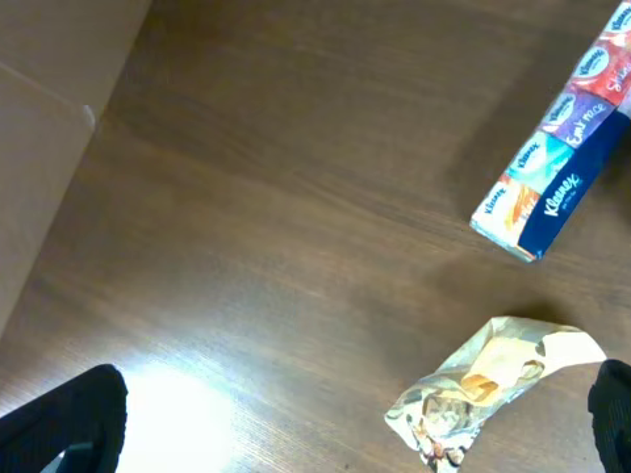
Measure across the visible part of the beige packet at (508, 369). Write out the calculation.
True size ≈ 17.6 cm
Endpoints: (407, 445), (566, 326)
Size in the image = √((566 - 407)² + (445 - 326)²) = 199 px
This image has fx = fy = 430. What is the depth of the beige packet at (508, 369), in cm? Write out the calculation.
Depth = focal length · true size / size in the image = 430 · 17.6 / 199 = 38.0 cm
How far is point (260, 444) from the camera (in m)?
0.454
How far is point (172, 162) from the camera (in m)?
0.530
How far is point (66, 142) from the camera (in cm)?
53.4
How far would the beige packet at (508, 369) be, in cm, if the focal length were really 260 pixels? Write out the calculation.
Depth = focal length · true size / size in the image = 260 · 17.6 / 199 = 23.0 cm
